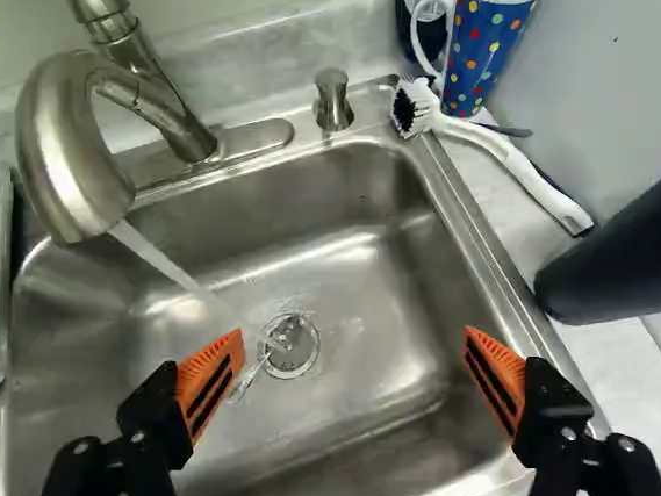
How much distance separates the camera from the spot at (382, 166)?
a) 16.4 inches
b) 8.2 inches
Answer: a
The spot at (241, 387): less than 50 inches from camera?
a) No
b) Yes
Answer: b
If you measured straight from the spot at (117, 484) to the spot at (382, 166) with a ruler, what would you get?
a) 33.6 inches
b) 16.2 inches
Answer: b
depth check: the spot at (609, 473) vs the spot at (101, 386), which is farther
a) the spot at (609, 473)
b) the spot at (101, 386)
Answer: b
